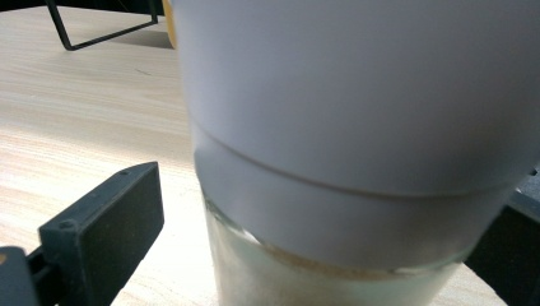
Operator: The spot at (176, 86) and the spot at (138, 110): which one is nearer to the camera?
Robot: Looks like the spot at (138, 110).
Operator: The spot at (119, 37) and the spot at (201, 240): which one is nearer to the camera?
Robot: Looks like the spot at (201, 240).
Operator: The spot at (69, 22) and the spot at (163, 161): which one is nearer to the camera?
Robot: Looks like the spot at (163, 161).
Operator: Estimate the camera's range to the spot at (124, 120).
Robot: Roughly 8.6 inches from the viewpoint.
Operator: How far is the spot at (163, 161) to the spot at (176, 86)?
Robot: Close to 4.7 inches.
